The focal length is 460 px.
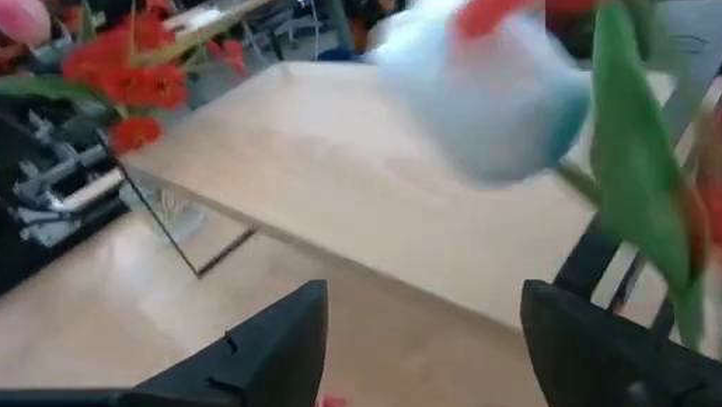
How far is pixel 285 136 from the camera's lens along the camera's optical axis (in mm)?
338

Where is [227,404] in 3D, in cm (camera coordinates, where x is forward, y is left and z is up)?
(5.5, 1.6, -2.4)

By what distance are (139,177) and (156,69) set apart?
0.296 feet

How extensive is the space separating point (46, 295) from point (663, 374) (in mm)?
658

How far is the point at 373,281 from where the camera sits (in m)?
0.20

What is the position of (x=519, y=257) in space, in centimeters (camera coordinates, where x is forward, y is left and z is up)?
(18.5, -6.6, -2.2)

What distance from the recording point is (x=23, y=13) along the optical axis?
330 millimetres

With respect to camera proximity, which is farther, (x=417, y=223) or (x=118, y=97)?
(x=118, y=97)

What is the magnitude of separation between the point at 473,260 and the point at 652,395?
0.13m

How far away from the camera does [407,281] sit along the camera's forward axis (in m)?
0.19

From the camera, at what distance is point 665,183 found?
0.409 feet

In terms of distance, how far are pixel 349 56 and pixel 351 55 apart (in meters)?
0.03

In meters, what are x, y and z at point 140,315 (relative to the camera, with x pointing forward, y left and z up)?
(0.471, 0.227, -0.115)

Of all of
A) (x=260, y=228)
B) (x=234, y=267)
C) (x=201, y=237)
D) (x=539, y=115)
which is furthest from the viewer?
(x=201, y=237)

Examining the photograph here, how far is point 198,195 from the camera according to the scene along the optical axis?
0.31 m

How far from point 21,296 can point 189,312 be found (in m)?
0.28

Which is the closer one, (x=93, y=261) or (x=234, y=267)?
(x=234, y=267)

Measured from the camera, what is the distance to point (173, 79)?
0.36m

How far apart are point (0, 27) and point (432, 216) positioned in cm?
33.7

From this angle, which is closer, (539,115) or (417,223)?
(539,115)

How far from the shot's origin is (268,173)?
0.30 meters

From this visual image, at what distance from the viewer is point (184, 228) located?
1.866 ft

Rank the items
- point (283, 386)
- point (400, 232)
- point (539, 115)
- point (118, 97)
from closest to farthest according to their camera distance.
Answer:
point (283, 386) < point (539, 115) < point (400, 232) < point (118, 97)
